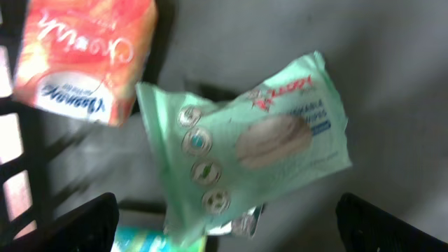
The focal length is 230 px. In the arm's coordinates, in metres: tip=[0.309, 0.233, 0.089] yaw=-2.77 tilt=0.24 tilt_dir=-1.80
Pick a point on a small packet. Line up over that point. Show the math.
Small packet: pixel (86, 42)
Where the gripper would land: (210, 149)
Offset right in the picture ~ -0.063 m
Offset up in the picture ~ 0.069 m
Picture right, in the arm's axes = (cos(yaw), sin(yaw)) = (cos(-2.77), sin(-2.77)) = (-0.932, -0.363)
Picture up, in the arm's axes = (-sin(yaw), cos(yaw)) = (0.363, -0.932)
Move = offset right * picture right + offset up * picture up = -0.063 * (-0.932, -0.363) + 0.069 * (0.363, -0.932) = (0.084, -0.041) m
Target = tip + move = (0.309, 0.233) + (0.084, -0.041) = (0.393, 0.192) m
Length of the move = sqrt(0.084**2 + (-0.041)**2) = 0.093 m
Lined up already (within 0.02 m)? 0.093 >= 0.02, so no
